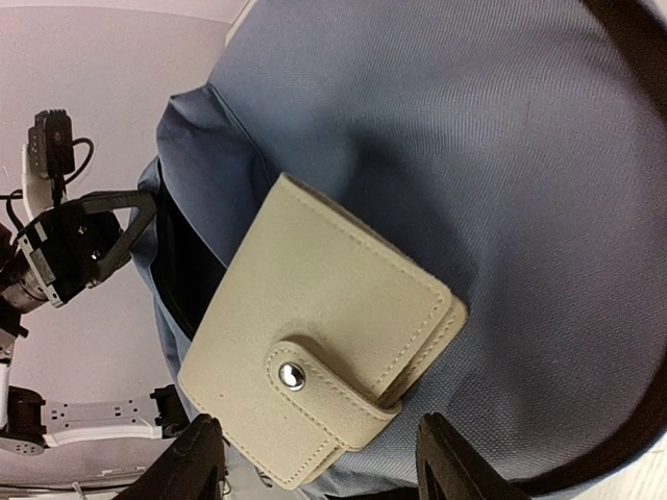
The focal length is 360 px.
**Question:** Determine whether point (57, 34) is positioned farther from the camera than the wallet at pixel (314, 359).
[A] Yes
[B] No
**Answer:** A

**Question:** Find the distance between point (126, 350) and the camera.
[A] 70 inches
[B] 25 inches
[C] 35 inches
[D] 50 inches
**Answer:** B

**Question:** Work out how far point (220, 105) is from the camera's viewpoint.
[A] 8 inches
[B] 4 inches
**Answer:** A

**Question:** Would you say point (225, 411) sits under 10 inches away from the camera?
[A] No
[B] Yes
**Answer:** B

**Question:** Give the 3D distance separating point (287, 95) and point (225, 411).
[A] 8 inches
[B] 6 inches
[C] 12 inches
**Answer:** B

